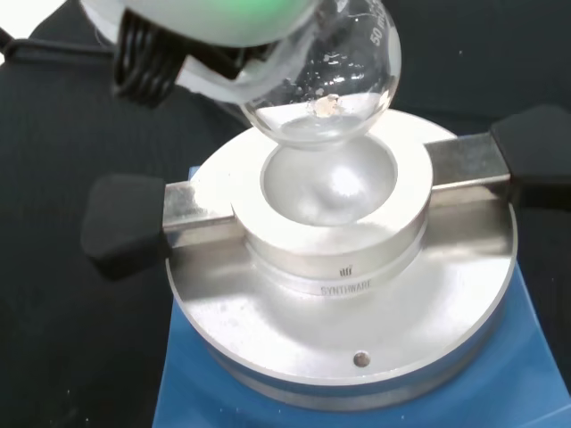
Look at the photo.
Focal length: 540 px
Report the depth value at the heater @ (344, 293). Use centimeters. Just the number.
20.2
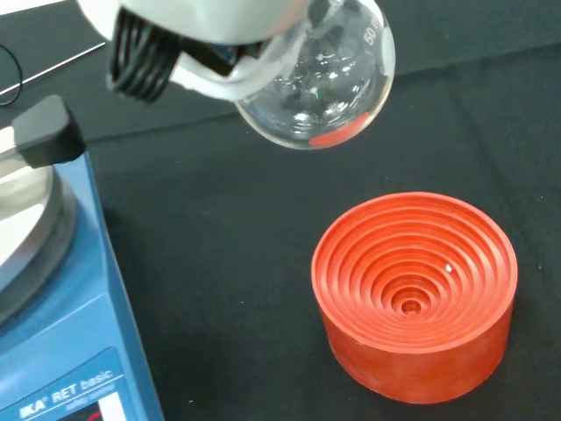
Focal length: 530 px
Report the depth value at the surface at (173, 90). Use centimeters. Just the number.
50.8
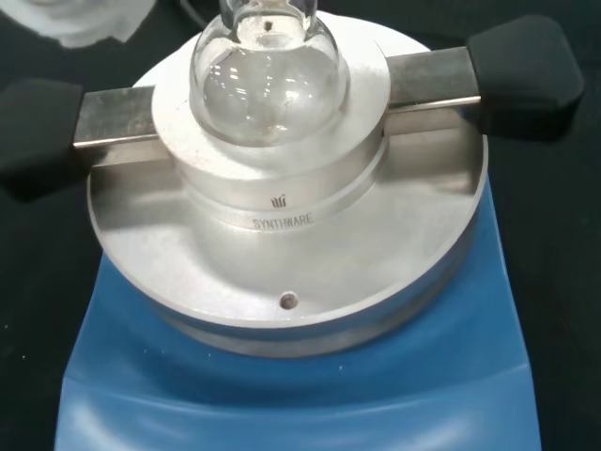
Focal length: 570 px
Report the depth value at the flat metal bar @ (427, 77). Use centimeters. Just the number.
18.6
